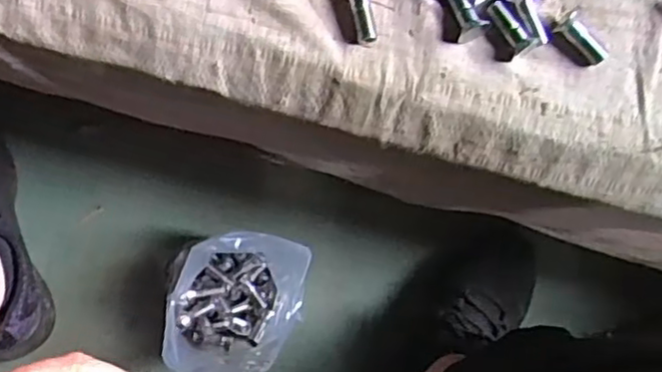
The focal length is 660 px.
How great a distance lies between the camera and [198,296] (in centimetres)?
57.9

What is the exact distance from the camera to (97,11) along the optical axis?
14.30 inches

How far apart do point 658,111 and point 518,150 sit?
89mm

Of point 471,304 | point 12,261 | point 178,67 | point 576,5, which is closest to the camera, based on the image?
point 178,67

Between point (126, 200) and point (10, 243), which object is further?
point (126, 200)

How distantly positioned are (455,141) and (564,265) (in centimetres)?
37.1

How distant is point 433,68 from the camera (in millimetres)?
395

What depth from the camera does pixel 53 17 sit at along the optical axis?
1.197 feet

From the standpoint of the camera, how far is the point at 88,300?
0.617 m

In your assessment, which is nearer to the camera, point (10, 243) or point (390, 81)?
point (390, 81)

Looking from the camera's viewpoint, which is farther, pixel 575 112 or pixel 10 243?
pixel 10 243

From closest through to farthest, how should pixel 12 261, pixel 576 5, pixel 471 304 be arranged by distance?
pixel 576 5 < pixel 12 261 < pixel 471 304

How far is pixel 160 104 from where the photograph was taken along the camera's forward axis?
22.01 inches

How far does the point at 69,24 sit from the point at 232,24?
0.093 metres

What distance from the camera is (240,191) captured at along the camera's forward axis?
2.179 ft

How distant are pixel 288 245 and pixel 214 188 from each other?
20.0 centimetres

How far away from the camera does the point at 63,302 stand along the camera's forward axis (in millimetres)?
613

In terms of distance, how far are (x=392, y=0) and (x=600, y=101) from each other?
14.1cm

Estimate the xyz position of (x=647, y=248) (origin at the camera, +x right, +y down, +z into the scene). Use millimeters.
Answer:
(267, 53, 581)

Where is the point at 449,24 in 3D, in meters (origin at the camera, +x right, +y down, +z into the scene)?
(0.071, -0.097, 0.402)

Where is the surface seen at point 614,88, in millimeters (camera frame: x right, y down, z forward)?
(174, -60, 420)

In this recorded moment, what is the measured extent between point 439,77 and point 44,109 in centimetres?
42.0

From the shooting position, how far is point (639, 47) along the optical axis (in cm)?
42.9
